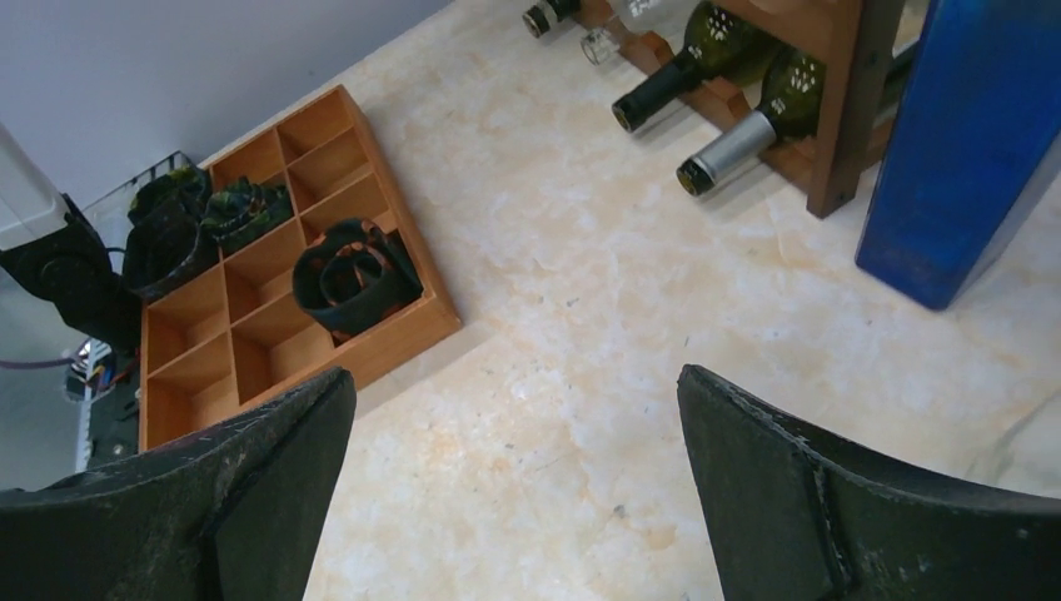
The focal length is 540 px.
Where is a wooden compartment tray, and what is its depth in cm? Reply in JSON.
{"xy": [233, 347], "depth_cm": 43.8}
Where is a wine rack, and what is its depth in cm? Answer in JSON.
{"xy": [841, 30], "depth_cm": 26.8}
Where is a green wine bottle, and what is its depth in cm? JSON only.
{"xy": [782, 119], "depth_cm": 38.4}
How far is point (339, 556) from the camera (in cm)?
36.9
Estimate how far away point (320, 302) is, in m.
0.416
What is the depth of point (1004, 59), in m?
0.204
